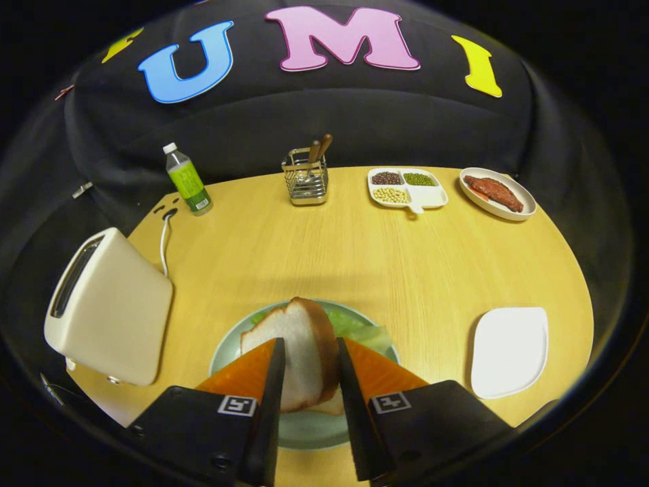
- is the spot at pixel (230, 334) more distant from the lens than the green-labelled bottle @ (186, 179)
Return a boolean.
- False
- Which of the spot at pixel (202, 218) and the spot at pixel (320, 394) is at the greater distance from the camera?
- The spot at pixel (202, 218)
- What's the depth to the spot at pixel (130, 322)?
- 0.17 meters
